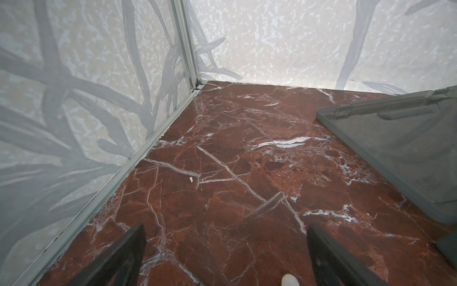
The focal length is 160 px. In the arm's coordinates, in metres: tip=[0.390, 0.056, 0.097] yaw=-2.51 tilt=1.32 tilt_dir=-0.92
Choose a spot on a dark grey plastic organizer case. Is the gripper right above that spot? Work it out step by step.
Dark grey plastic organizer case: at (400, 131)
Spot straight below the gripper: (234, 274)
Offset right in the picture: about 0.274 m
Offset up in the picture: about 0.161 m
Picture right, in the arm's axes = (cos(yaw), sin(yaw)) = (cos(-2.51), sin(-2.51)) = (-0.807, -0.590)
Picture up, in the arm's axes = (-sin(yaw), cos(yaw)) = (0.590, -0.807)
Move = offset right * picture right + offset up * picture up = 0.274 * (-0.807, -0.590) + 0.161 * (0.590, -0.807) = (-0.126, -0.292) m
Target = tip + move = (0.390, 0.056) + (-0.126, -0.292) = (0.264, -0.236) m
Length of the move = sqrt((-0.126)^2 + (-0.292)^2) = 0.318 m
Lined up (within 0.02 m)? 0.318 >= 0.02, so no
